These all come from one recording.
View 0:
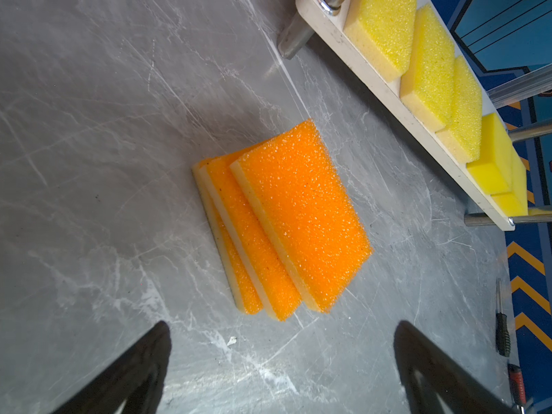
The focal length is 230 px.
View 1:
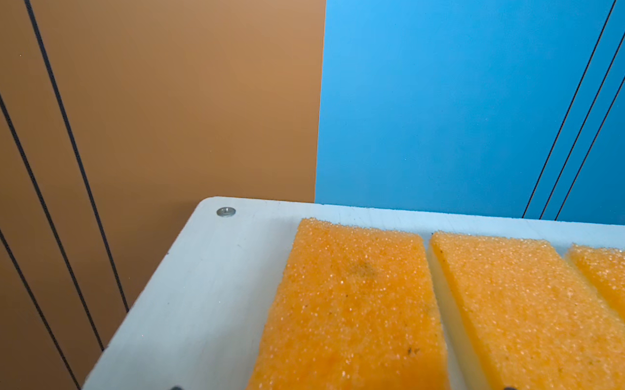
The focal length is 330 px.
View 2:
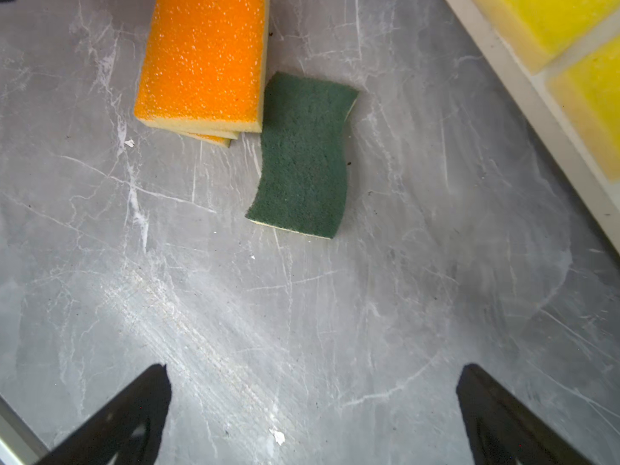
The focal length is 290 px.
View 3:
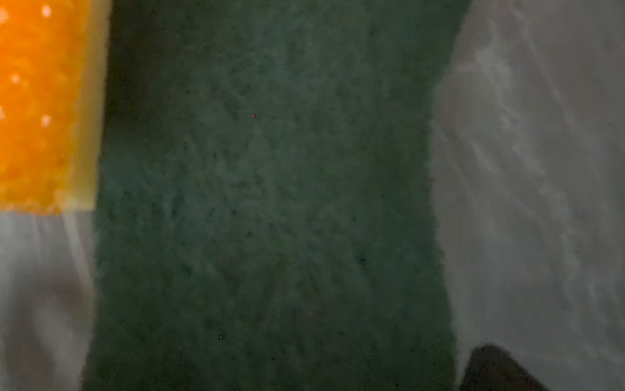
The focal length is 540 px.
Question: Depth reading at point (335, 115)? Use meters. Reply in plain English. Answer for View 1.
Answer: The depth is 0.325 m.

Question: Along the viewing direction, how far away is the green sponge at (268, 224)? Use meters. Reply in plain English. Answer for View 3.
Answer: Around 0.103 m.

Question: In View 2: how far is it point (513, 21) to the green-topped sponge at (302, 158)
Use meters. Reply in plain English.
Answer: Straight line: 0.151 m.

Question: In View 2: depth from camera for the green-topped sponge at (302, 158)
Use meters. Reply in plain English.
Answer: I'd estimate 0.215 m.

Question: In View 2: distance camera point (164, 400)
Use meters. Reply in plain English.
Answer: Estimated at 0.097 m.

